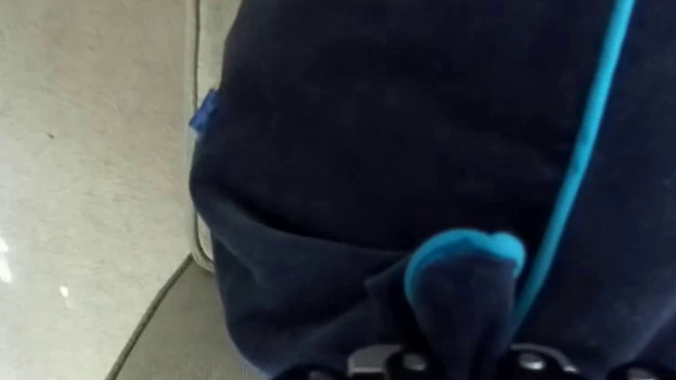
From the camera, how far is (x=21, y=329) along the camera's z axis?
136.7cm

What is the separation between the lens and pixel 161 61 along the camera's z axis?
110.9 cm

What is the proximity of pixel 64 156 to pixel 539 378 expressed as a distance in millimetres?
1219

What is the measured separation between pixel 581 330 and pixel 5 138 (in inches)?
50.61

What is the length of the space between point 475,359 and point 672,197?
55 mm

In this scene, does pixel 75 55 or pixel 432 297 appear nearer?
pixel 432 297

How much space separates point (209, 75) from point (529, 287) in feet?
1.66

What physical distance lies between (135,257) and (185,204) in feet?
0.53

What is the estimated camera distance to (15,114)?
3.986 feet

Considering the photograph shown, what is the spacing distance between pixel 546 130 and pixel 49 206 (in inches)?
49.22

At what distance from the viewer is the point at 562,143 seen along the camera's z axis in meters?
0.15

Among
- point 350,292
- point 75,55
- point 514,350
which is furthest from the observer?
point 75,55

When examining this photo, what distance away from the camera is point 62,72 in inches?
45.82

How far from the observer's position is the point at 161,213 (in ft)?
3.92

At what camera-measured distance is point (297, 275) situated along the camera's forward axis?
0.515 ft

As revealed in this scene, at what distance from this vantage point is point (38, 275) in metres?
1.31

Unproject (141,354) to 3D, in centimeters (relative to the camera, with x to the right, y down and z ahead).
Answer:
(-17.6, 14.7, 58.7)

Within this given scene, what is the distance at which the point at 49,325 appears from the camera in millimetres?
1341

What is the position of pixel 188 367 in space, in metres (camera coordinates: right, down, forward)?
(-0.127, 0.150, 0.555)

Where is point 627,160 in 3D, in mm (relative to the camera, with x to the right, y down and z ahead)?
(63, -6, 149)

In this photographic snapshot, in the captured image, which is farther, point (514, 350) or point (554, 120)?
point (554, 120)

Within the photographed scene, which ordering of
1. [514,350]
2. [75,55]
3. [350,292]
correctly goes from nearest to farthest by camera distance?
[514,350]
[350,292]
[75,55]
